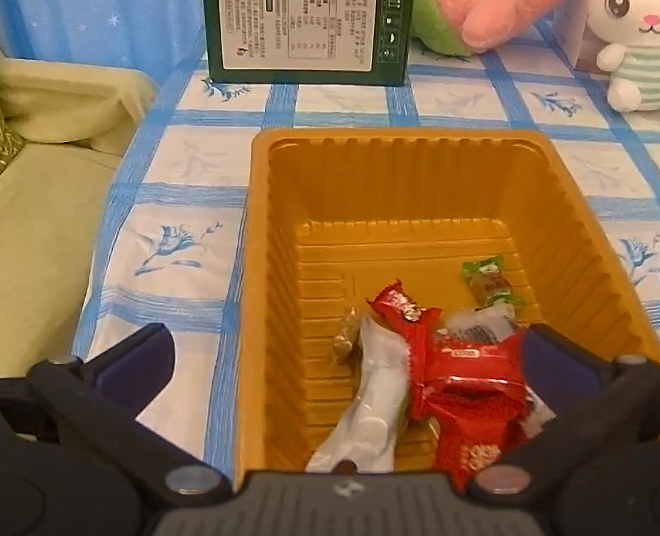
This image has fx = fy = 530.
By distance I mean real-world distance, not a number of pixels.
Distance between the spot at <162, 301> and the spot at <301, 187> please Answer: 12.3 cm
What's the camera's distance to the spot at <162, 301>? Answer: 33.3 cm
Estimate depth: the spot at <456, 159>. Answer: 36.2 cm
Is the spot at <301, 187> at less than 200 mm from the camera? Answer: no
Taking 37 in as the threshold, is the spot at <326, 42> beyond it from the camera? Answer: no
